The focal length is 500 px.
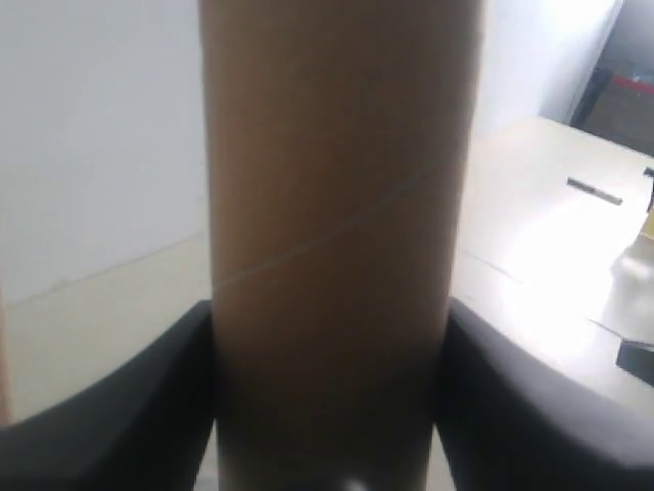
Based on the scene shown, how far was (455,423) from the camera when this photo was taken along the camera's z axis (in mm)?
66

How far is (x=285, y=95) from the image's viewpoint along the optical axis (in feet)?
0.269

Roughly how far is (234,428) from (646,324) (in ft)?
3.022

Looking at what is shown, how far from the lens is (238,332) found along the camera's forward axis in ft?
0.328

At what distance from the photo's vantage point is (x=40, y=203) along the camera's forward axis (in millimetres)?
556

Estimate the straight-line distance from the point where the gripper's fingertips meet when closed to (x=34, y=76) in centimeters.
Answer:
48.9

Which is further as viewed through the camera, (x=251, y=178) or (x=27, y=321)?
(x=27, y=321)

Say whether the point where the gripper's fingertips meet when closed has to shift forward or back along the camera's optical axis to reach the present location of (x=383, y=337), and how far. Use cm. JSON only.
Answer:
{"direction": "back", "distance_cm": 2.4}

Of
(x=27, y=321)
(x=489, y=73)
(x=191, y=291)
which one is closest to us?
(x=27, y=321)

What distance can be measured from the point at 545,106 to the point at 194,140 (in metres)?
1.363

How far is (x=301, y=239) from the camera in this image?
0.089m

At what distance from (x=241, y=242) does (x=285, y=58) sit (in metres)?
0.034

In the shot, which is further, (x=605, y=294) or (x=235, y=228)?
(x=605, y=294)

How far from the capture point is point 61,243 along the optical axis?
1.984ft

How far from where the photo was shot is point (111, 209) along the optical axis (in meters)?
0.634

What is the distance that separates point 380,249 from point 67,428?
56mm

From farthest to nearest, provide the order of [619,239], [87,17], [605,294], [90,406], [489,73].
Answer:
[489,73], [619,239], [605,294], [87,17], [90,406]

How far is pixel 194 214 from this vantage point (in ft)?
2.480

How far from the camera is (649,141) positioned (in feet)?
6.089

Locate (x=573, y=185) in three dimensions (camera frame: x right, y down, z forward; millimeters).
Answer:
(638, -95, 1302)

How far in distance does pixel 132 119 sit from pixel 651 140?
1.902 metres

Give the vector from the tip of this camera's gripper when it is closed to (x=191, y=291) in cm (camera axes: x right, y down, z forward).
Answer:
(-18.1, 6.0, 55.8)

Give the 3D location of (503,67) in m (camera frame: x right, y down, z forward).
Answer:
(0.438, -0.383, 1.247)

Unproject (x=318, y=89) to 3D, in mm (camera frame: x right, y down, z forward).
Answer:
(-1, -21, 81)

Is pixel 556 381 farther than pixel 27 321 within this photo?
No

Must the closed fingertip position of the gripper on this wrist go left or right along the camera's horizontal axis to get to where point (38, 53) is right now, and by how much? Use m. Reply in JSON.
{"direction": "left", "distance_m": 0.271}

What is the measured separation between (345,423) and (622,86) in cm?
207.7
